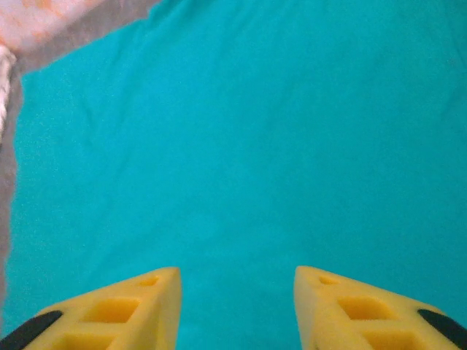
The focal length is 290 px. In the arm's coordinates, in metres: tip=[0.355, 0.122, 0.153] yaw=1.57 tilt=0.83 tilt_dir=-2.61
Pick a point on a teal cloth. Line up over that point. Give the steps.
Teal cloth: pixel (236, 142)
Spot straight below the gripper: (326, 258)
Error right in the picture ≈ -0.074 m
Error up in the picture ≈ 0.101 m
Picture right, in the arm's axes = (cos(yaw), sin(yaw)) = (cos(1.57), sin(1.57)) = (0.001, 1.000)
Picture up, in the arm's axes = (-sin(yaw), cos(yaw)) = (-1.000, 0.001)
Move = error right × picture right + error up × picture up = -0.074 × (0.001, 1.000) + 0.101 × (-1.000, 0.001) = (-0.101, -0.074) m
Goal = tip + move = (0.355, 0.122) + (-0.101, -0.074) = (0.254, 0.048) m
Distance to move = √((-0.101)² + (-0.074)²) = 0.125 m
Lined up before the move (within 0.02 m)? 0.125 ≥ 0.02, so no
